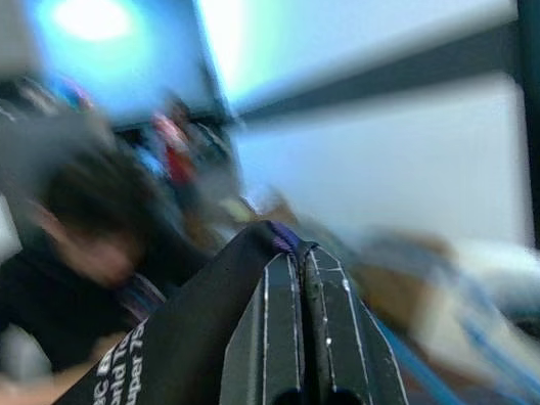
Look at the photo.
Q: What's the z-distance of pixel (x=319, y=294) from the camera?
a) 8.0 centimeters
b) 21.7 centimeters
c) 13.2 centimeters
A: a) 8.0 centimeters
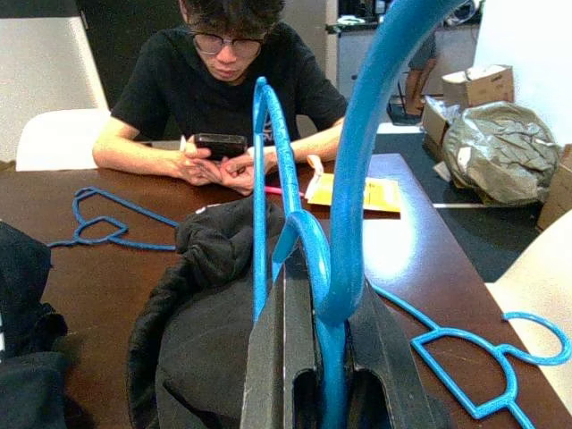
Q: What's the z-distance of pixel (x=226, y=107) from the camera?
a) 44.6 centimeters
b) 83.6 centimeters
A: b) 83.6 centimeters
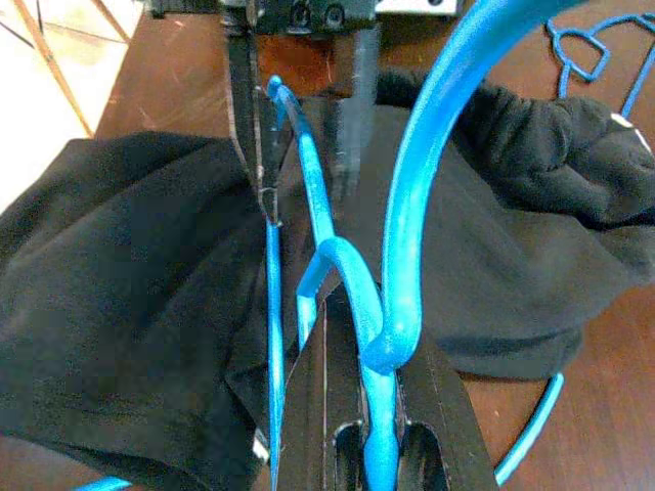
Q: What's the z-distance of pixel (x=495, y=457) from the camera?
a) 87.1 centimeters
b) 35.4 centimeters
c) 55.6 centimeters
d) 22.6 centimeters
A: d) 22.6 centimeters
